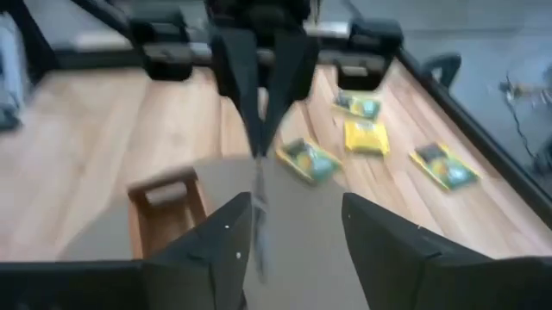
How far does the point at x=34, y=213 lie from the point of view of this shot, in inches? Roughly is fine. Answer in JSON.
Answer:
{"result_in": 13}
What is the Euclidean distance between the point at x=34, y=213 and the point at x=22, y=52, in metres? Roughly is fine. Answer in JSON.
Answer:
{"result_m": 0.33}
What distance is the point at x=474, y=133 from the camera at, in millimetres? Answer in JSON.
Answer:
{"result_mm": 428}
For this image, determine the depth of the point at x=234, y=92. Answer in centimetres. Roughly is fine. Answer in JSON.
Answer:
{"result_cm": 18}
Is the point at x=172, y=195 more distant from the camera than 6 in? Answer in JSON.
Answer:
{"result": true}
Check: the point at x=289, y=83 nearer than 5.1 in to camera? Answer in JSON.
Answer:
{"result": false}
